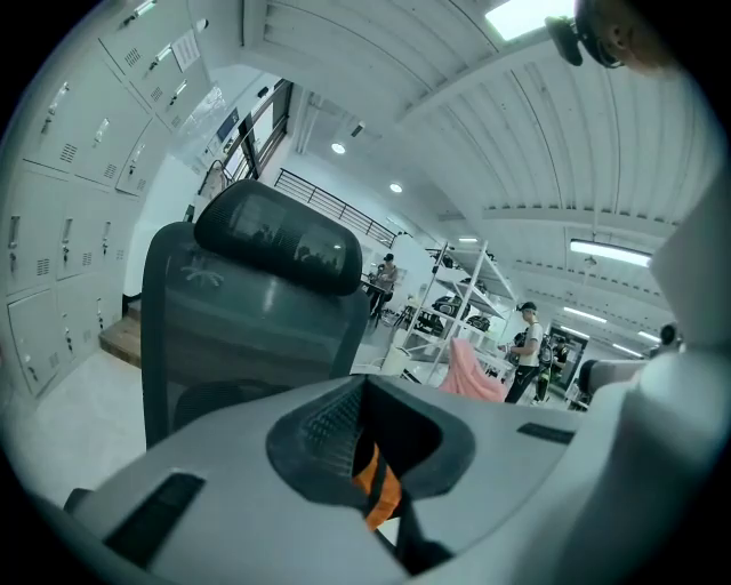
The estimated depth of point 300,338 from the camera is 37.2 centimetres.
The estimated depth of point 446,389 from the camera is 133.8 centimetres.
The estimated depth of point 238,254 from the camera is 27.9 centimetres.
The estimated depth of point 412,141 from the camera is 156.3 centimetres.
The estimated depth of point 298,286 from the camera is 37.4 centimetres.
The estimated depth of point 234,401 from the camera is 26.5 centimetres.
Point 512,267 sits 333.5 centimetres from the camera.
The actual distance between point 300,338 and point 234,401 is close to 19.4 centimetres.
